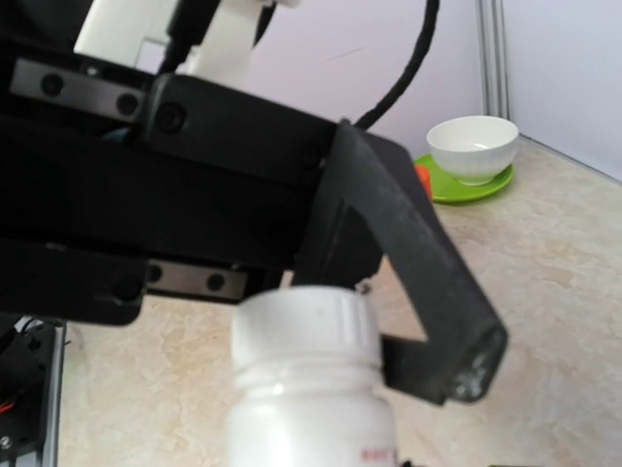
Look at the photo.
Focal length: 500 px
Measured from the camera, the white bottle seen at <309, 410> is 3.1 in away.
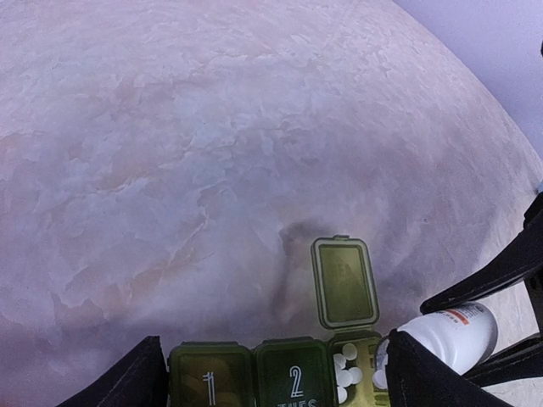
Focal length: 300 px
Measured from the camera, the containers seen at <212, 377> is 3.4 in away.
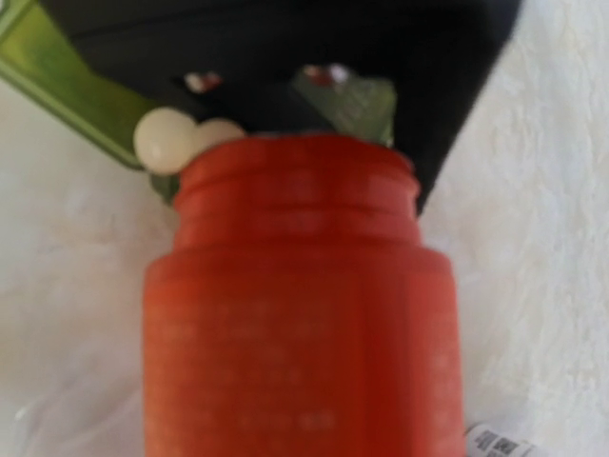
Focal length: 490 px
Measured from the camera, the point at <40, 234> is 3.9 in away.
